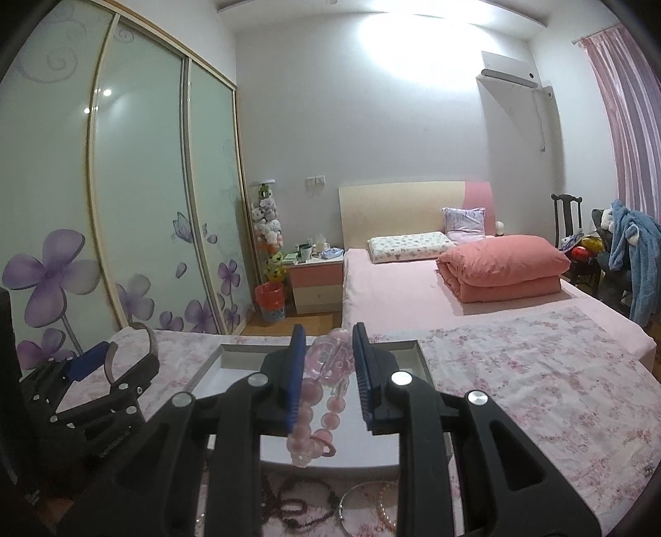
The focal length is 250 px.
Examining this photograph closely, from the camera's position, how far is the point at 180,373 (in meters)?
0.36

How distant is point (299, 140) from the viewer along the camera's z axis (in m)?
2.06

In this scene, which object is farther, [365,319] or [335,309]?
[335,309]

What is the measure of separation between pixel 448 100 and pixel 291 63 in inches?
60.53

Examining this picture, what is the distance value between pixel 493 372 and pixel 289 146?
2.27 meters

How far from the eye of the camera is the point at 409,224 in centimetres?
211.3

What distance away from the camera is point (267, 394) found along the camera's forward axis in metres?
0.07

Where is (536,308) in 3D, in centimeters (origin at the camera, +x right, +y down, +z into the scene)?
(98.9, 18.5, 90.3)

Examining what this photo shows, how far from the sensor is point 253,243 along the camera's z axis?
2.30 metres

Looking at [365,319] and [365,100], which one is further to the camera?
[365,100]

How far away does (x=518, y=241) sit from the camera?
1091 mm

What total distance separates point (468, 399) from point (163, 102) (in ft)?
5.79

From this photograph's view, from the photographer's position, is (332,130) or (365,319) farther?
(332,130)

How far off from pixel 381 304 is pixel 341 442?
102.2 cm

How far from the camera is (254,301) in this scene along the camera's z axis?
2.30m

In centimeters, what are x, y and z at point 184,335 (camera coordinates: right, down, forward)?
(-32.7, 14.8, 49.4)

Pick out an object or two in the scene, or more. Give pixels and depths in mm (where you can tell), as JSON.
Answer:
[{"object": "pink bead bracelet", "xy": [313, 413]}, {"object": "folded quilt", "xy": [501, 266], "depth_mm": 995}]

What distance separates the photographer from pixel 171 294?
1.21 metres
